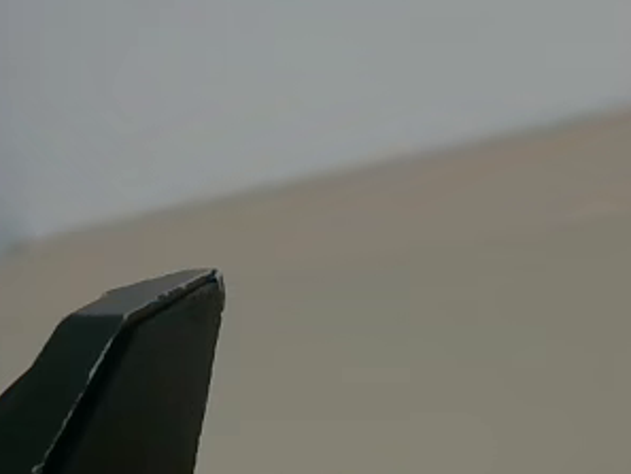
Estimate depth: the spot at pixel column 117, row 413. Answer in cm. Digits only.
7.4
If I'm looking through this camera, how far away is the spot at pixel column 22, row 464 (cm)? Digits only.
6.5
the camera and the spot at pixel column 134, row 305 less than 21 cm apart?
yes
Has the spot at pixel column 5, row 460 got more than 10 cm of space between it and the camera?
no
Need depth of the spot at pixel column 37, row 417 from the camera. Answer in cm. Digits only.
6.8
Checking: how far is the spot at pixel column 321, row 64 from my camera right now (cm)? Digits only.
67.4
